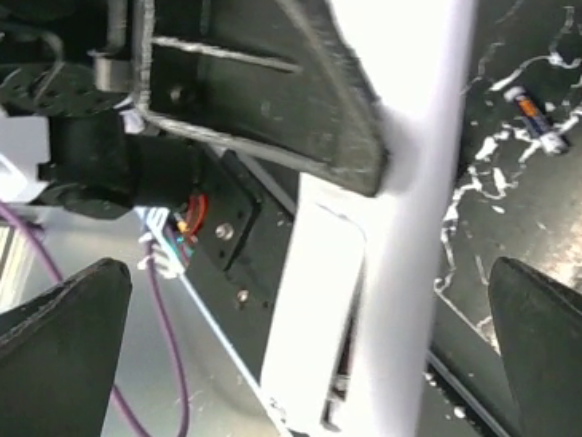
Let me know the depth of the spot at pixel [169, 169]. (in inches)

20.6 in.

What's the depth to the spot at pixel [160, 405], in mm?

600 mm.

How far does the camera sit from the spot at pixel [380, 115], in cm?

13.9 cm.

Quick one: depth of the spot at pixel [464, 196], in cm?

36.2 cm.

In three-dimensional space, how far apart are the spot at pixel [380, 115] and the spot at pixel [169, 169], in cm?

40.5 cm.

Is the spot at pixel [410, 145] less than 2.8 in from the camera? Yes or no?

No.

